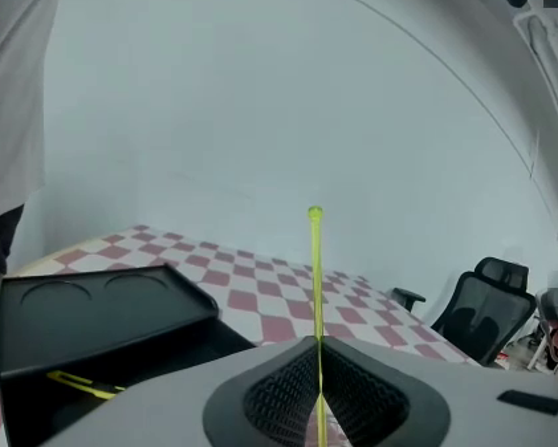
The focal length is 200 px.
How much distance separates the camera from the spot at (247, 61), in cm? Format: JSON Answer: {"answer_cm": 69.2}
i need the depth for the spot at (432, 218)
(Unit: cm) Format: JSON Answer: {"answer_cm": 88.9}
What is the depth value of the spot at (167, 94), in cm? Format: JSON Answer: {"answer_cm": 67.9}
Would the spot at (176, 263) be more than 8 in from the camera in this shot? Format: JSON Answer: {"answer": true}
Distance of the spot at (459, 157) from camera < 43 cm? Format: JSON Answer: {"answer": false}
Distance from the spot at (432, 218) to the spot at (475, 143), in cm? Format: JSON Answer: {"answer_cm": 63.9}
